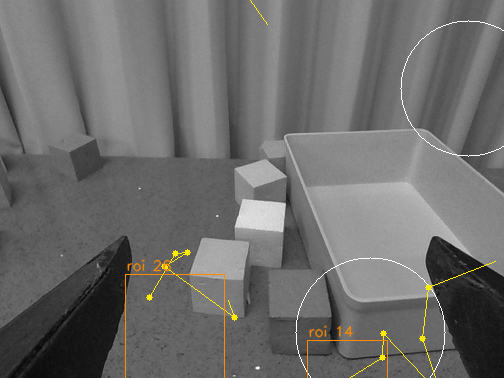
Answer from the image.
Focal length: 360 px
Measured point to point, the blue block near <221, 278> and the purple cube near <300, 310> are 88 millimeters apart.
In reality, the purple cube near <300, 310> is 56 millimeters wide.
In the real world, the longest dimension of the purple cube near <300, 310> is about 83 millimeters.
